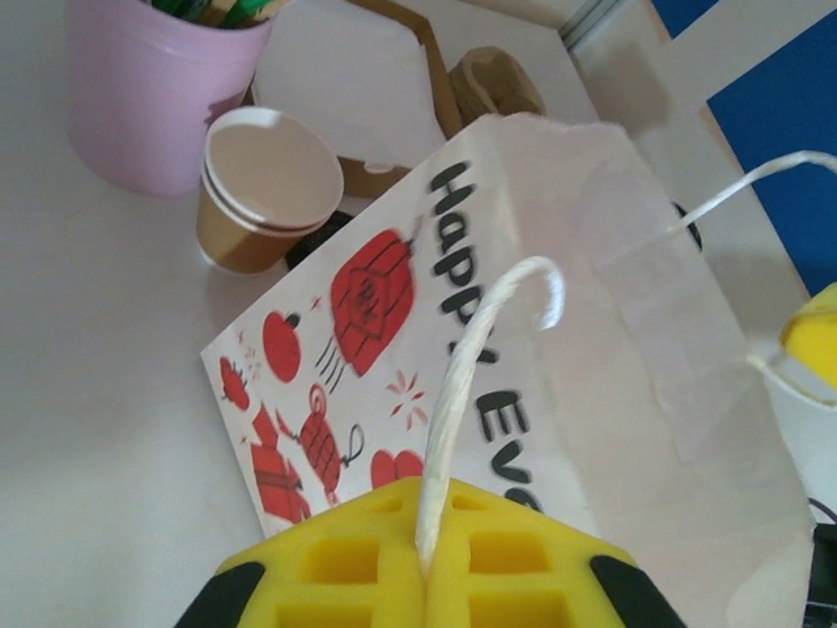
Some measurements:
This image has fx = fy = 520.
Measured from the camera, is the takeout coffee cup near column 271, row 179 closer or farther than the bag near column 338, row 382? Farther
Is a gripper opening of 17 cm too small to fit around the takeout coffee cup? No
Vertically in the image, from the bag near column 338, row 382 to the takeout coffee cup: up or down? Up
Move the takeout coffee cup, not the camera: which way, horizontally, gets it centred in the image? Right
